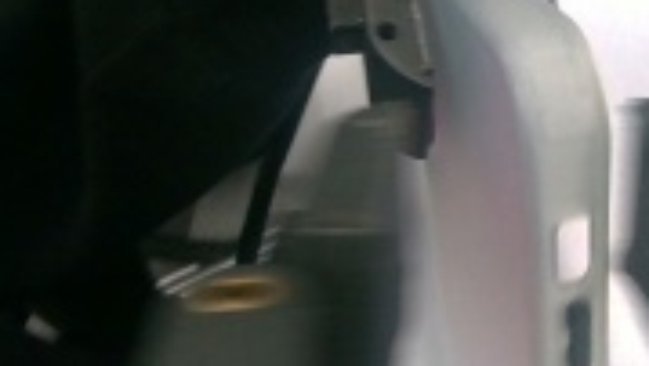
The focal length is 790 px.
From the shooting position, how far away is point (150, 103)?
299 mm

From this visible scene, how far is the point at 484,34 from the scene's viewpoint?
0.099 metres

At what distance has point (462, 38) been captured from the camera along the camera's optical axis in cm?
10.7

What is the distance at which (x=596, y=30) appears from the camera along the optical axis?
14.19 inches

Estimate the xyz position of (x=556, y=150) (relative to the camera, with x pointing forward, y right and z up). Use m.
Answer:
(0.095, 0.029, 0.004)

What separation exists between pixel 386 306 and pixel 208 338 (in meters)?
0.020

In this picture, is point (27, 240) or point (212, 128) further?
point (27, 240)

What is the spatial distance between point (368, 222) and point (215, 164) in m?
0.244

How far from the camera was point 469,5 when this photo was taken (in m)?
0.105

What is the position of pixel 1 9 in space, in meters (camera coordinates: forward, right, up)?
(0.305, -0.113, 0.062)

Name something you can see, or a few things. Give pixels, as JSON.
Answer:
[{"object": "case", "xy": [505, 201]}]

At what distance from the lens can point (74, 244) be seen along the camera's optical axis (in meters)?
0.349

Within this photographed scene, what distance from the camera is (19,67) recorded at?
0.311 meters

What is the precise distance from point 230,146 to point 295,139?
102mm

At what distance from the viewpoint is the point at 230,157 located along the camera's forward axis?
31.8 centimetres

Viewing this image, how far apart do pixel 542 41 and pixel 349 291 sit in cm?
4.2
